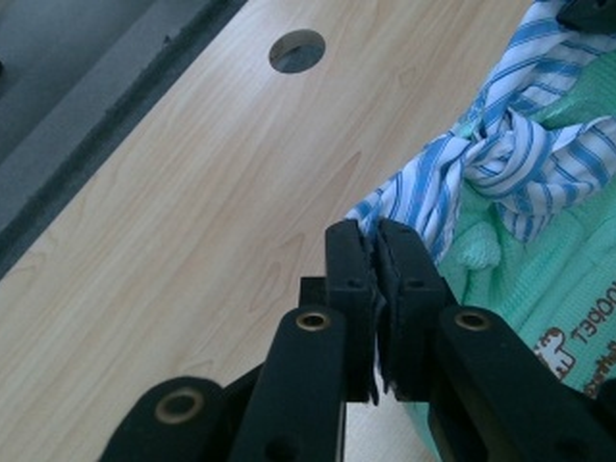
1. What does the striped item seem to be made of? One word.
Fabric
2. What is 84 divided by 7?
It's 12
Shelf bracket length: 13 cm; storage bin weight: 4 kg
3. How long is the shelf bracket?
The shelf bracket is 13 cm long.
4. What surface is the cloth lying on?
A light wood-grain tabletop
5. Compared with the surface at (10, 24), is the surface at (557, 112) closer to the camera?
Yes.
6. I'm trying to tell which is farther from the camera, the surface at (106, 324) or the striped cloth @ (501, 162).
It would be the surface at (106, 324).
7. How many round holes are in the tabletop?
There is one round hole in view.
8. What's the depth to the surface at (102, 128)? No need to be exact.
About 45 inches.
